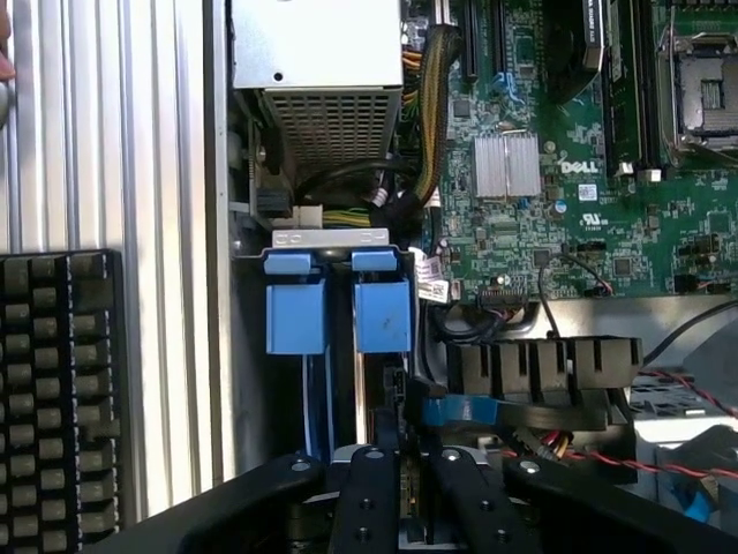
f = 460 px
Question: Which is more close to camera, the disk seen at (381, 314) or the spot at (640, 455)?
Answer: The disk seen at (381, 314)

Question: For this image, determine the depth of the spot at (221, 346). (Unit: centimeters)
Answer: 15.8 centimeters

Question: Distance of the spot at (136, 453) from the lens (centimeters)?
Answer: 32.3 centimeters

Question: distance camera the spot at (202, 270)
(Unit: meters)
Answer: 0.332 meters

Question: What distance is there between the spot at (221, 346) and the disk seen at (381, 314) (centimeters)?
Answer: 5.9 centimeters

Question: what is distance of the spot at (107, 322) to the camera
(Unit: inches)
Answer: 11.9 inches

